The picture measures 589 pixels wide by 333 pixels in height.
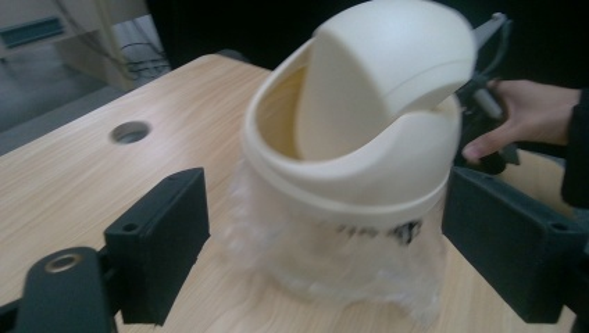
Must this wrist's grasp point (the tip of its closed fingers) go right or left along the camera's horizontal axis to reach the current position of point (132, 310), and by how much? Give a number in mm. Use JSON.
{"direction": "left", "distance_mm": 46}

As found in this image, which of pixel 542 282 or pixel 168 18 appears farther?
pixel 168 18

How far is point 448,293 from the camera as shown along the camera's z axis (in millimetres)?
258

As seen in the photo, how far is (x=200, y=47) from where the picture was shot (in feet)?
4.489

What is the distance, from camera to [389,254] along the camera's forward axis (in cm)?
17.7

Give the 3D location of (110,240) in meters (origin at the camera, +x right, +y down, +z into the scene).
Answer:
(-0.038, 0.016, 0.062)

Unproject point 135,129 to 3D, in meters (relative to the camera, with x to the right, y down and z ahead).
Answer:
(-0.209, -0.048, 0.395)

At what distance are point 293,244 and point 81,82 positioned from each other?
183.7 centimetres

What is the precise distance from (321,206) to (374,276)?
2.69 inches

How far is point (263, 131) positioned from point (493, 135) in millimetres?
230

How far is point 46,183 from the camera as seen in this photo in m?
0.321

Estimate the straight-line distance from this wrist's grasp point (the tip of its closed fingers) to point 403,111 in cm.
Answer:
5.6

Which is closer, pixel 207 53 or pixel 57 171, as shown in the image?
pixel 57 171

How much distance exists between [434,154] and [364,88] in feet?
0.155

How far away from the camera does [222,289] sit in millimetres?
250

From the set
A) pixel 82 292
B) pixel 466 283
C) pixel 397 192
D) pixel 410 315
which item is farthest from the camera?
pixel 466 283

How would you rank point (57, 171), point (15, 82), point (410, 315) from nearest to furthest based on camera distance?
point (410, 315) → point (57, 171) → point (15, 82)

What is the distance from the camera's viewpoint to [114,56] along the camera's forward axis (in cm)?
137.5

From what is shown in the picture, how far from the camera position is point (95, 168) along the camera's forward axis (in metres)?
0.341

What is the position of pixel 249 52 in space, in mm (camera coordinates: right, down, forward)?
(-202, -523, 1378)

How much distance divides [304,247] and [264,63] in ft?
4.316

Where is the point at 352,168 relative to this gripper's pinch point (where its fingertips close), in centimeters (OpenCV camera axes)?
(1.7, -0.5, 2.8)

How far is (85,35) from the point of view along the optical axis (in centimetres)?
126.0

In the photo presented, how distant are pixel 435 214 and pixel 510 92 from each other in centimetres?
18.9

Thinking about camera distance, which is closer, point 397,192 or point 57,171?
point 397,192

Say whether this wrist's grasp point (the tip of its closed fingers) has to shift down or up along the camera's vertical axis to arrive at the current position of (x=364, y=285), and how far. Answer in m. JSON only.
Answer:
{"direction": "down", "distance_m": 0.068}

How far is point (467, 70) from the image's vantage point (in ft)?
0.447
